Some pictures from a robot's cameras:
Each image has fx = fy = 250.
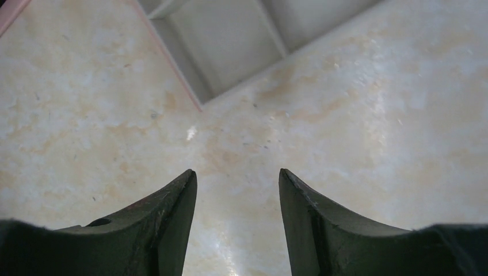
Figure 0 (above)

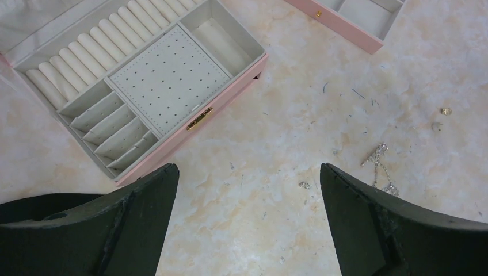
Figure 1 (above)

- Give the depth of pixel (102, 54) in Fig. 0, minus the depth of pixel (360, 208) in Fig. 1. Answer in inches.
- 6.1 in
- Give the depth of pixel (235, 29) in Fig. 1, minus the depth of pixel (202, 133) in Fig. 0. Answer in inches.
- 2.1 in
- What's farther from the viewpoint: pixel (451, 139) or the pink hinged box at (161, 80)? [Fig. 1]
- pixel (451, 139)
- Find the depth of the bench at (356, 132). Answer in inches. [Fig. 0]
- 8.6 in
